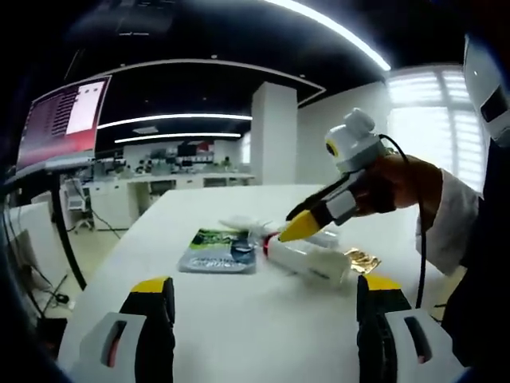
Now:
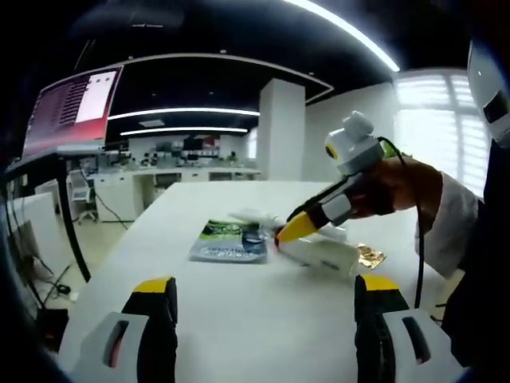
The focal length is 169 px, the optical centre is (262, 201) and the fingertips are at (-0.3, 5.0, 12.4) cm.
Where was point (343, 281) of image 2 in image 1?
[334, 289]
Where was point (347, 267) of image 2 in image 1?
[338, 275]
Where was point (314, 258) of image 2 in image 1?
[303, 266]
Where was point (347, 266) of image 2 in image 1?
[338, 275]
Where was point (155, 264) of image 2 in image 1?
[148, 272]
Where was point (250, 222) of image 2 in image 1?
[240, 229]
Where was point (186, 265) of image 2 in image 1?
[177, 274]
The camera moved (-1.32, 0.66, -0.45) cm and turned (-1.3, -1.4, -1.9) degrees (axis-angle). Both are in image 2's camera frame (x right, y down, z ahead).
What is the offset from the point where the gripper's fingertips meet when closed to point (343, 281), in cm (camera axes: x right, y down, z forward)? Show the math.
Match in image 1: (334, 289)
Lens distortion: too large to triangulate
Estimated depth ≈ 18.7 cm
Right of the camera ≈ 10.6 cm
Down from the camera ≈ 10.4 cm
From the fingertips = (right, down, depth) - fingertips = (10.6, 10.4, 18.7) - (-0.3, 5.0, 12.4) = (10.9, 5.4, 6.3) cm
Would closing now pinch that exact spot? no
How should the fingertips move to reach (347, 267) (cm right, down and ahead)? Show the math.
Match in image 1: (338, 275)
Lens distortion: too large to triangulate
Estimated depth ≈ 17.8 cm
Right of the camera ≈ 10.4 cm
Down from the camera ≈ 8.1 cm
From the fingertips = (right, down, depth) - fingertips = (10.4, 8.1, 17.8) - (-0.3, 5.0, 12.4) = (10.7, 3.1, 5.4) cm
Would closing now pinch that exact spot? no
